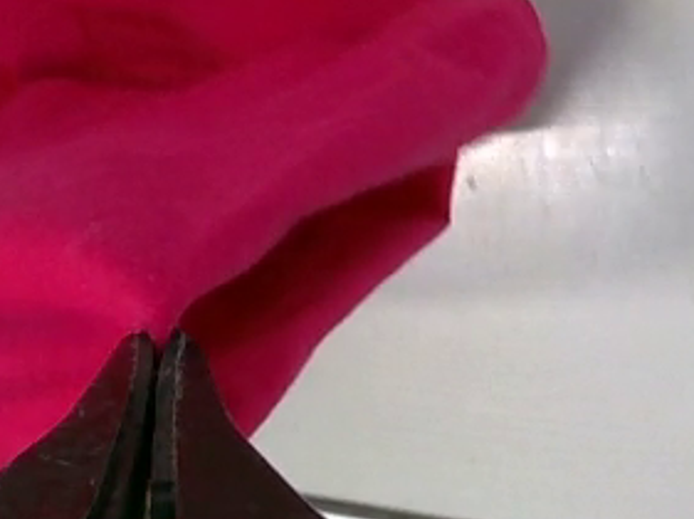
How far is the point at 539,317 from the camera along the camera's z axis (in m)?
0.342

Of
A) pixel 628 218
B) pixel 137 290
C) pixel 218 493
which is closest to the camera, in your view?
pixel 218 493

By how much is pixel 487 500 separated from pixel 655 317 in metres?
0.102

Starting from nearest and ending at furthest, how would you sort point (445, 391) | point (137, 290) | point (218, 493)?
point (218, 493) < point (137, 290) < point (445, 391)

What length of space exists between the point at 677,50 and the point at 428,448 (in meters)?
0.173

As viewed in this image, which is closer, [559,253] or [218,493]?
[218,493]

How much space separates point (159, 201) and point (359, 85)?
0.297ft

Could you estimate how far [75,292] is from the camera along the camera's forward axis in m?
0.153

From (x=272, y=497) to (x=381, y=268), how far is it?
0.544 feet

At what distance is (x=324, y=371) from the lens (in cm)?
39.1

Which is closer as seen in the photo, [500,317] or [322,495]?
[500,317]

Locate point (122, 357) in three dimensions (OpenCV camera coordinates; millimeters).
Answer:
(-30, 13, 128)

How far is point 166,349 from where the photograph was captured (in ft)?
0.444

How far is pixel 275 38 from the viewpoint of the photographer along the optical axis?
0.326 m

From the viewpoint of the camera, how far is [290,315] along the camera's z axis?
0.639 ft

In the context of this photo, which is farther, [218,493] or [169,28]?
[169,28]

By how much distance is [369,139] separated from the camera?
21.9cm

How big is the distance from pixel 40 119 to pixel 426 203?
143mm

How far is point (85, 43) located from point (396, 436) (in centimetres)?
19.4

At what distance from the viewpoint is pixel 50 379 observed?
16.9 centimetres

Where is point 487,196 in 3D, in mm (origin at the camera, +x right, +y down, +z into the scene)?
(46, -21, 333)

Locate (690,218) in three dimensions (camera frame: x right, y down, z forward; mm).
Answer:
(101, -12, 308)

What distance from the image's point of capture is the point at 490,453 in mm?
373
